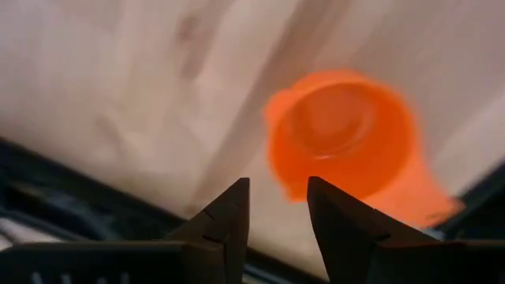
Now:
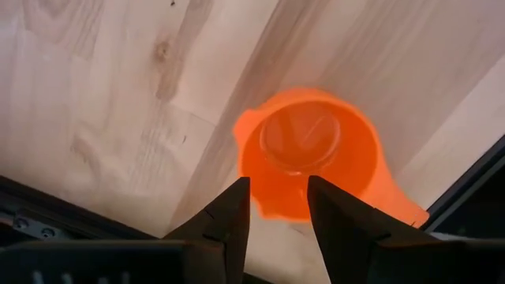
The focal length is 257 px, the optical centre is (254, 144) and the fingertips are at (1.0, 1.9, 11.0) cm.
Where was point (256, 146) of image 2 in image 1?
[283, 126]
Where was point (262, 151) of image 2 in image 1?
[289, 132]
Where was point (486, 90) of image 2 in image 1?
out of view
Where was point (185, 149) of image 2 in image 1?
[209, 127]
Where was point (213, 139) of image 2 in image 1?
[239, 116]
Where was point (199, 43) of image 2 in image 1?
[227, 20]
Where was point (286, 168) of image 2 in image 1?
[314, 152]
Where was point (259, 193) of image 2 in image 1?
[284, 175]
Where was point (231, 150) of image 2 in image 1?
[259, 128]
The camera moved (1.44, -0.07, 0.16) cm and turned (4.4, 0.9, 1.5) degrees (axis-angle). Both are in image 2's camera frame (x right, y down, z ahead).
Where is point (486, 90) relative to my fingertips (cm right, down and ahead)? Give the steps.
Match in image 1: out of view, so can't triangulate
Depth ≈ 17.3 cm
Right of the camera ≈ 15.9 cm
Down from the camera ≈ -3.7 cm
Offset = (right, down, depth) − fingertips = (15.9, -3.7, 17.3) − (1.0, 1.9, 11.0) = (14.9, -5.6, 6.3) cm
Is that point where the fingertips would close? no
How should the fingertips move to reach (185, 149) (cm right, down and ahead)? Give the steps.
Match in image 1: (209, 127)
Lens distortion: small
Corrected for the turn = (209, 127) rotated by (-4.4, -0.9, -1.5) degrees = (205, 148)
Parallax in x = 205 − 185 = 20 px
Pixels from centre = 205 − 254 = -49 px
Depth = (focal length × move right − pixels from centre × move ahead) / parallax = (257 × 1.44 − (-49) × 0.16) / 20 = (370.08 − (-7.84)) / 20 = 377.92 / 20 = 18.9 cm
Right of the camera = (x − centre x) × depth / focal length = (185 − 254) × 18.9 / 257 = -5.1 cm
Down from the camera = (y − centre y) × depth / focal length = (149 − 144) × 18.9 / 257 = 0.4 cm
Offset = (right, down, depth) − fingertips = (-5.1, 0.4, 18.9) − (1.0, 1.9, 11.0) = (-6.1, -1.5, 7.9) cm
Is that point where the fingertips would close? no
